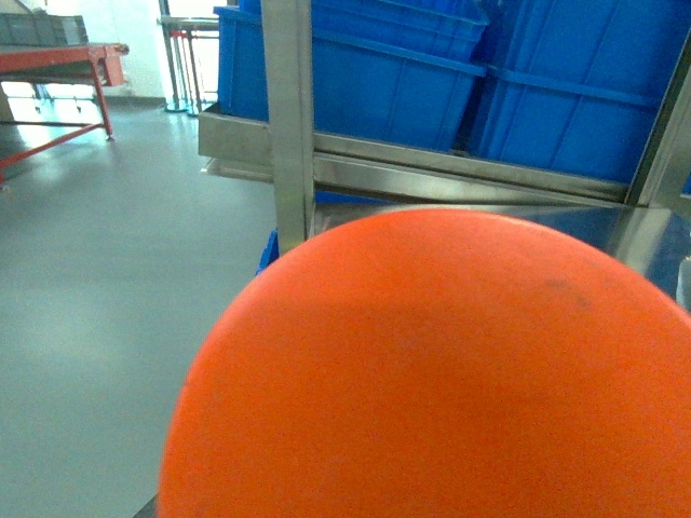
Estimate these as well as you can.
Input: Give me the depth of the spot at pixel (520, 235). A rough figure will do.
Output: About 3 in from the camera.
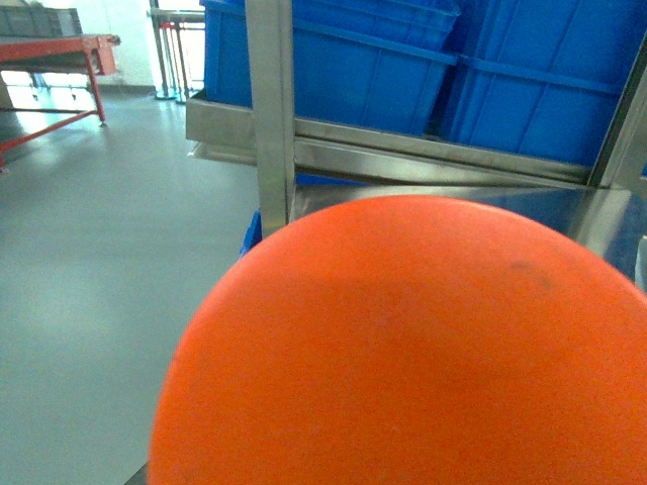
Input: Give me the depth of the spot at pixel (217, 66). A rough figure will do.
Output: About 29 in from the camera.
